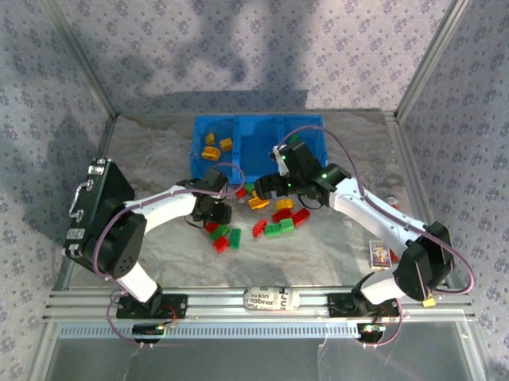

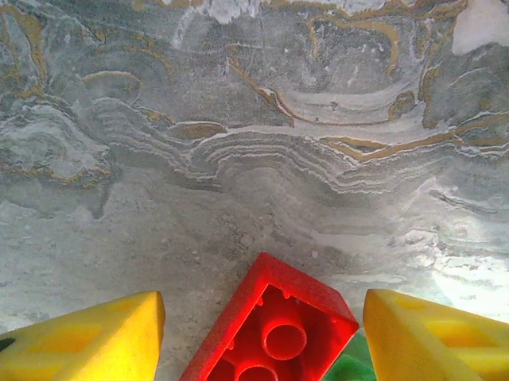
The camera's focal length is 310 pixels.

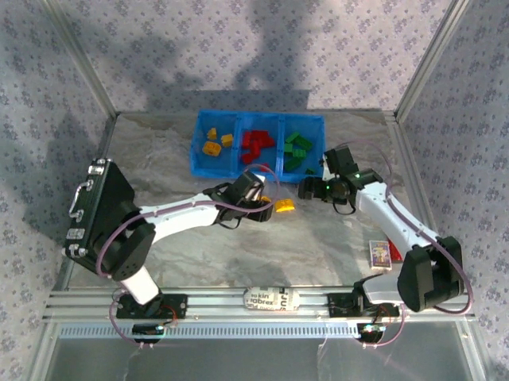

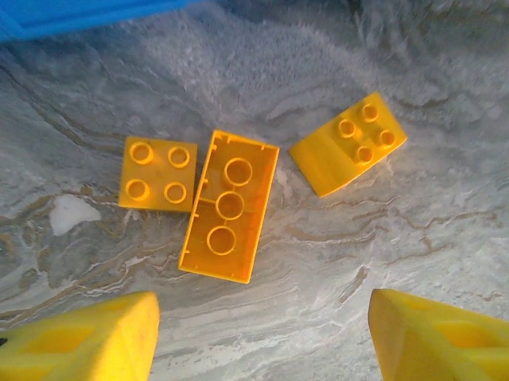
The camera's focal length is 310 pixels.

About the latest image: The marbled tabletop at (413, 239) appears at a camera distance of eighteen centimetres.
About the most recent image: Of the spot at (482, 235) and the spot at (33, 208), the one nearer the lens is the spot at (33, 208).
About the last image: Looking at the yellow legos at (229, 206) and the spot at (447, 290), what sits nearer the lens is the yellow legos at (229, 206).
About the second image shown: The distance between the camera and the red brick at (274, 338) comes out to nine centimetres.
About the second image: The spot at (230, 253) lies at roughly eleven centimetres from the camera.
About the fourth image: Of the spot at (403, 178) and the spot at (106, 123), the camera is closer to the spot at (106, 123).
